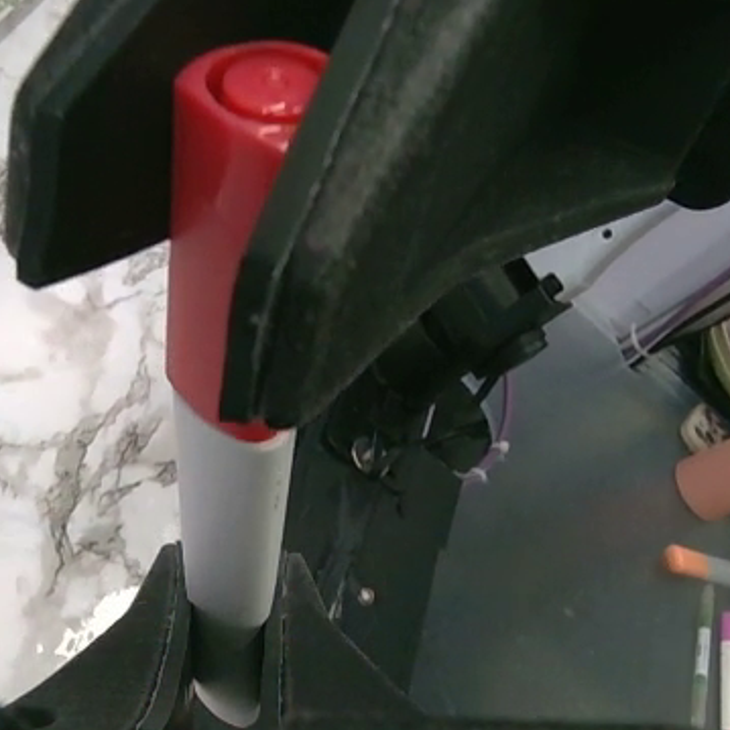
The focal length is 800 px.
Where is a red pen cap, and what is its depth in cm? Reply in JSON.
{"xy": [242, 94], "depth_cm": 4.9}
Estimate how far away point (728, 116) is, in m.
0.093
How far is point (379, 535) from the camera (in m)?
0.513
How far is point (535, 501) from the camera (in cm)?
62.2
